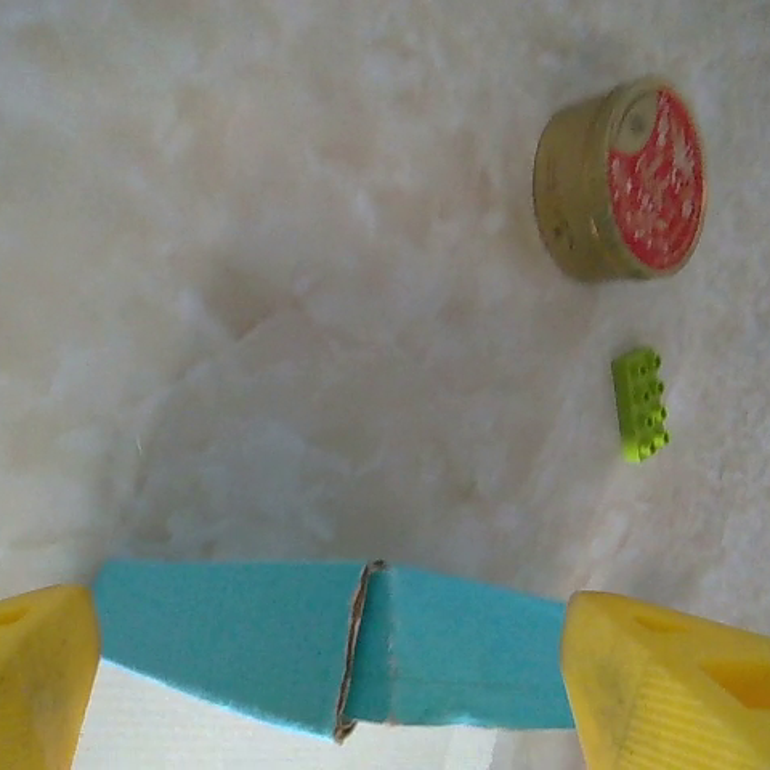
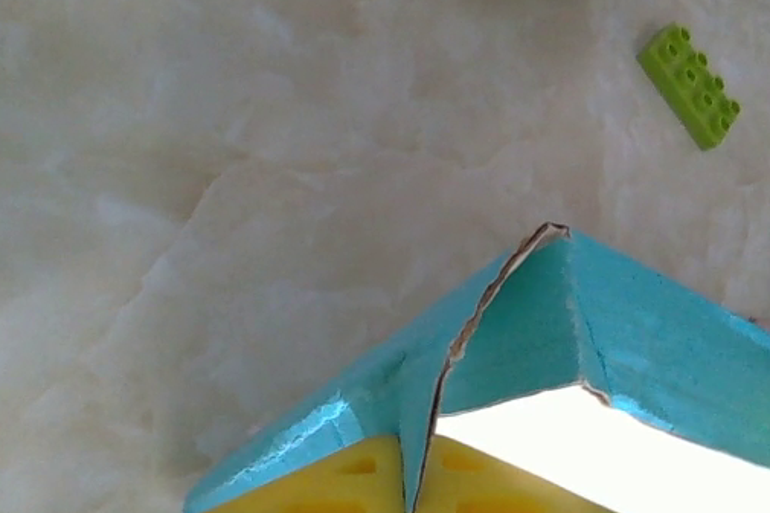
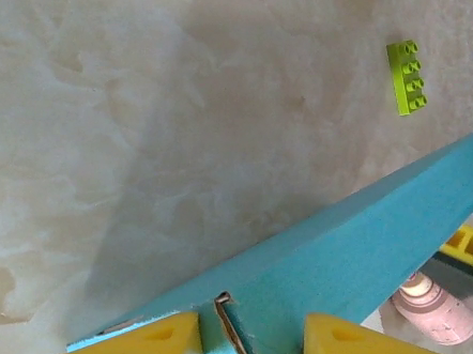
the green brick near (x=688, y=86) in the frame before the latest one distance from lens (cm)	31
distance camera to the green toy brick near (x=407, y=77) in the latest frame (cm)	37
